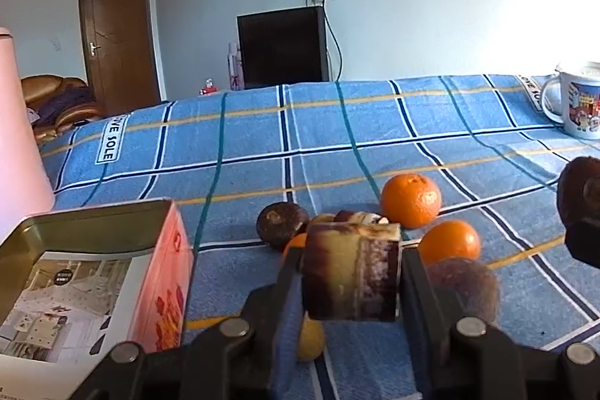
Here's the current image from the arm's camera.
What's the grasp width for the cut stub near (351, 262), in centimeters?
2.9 centimeters.
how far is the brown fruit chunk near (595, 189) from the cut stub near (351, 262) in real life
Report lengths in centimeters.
10.8 centimeters.
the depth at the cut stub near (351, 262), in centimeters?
10.4 centimeters.
